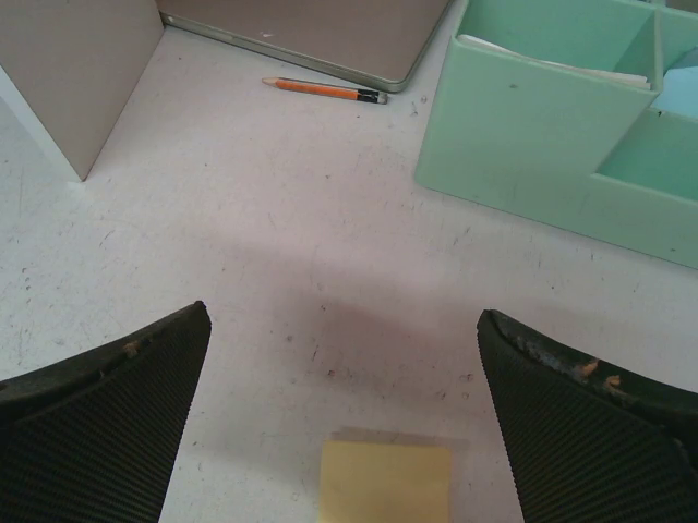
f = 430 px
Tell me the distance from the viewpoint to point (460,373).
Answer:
20.0 cm.
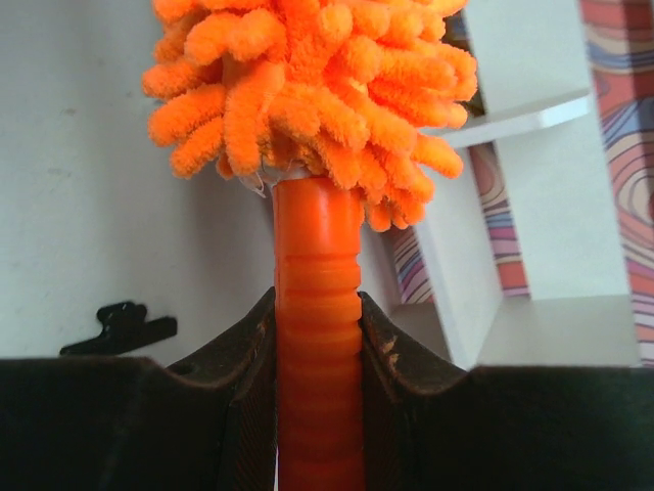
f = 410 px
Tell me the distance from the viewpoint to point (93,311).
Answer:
33.9 cm.
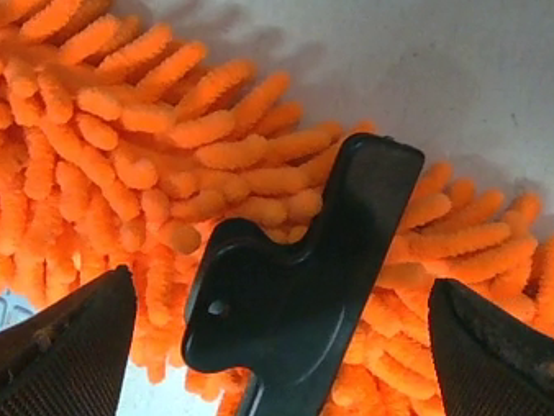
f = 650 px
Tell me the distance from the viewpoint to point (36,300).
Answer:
19.7 cm.
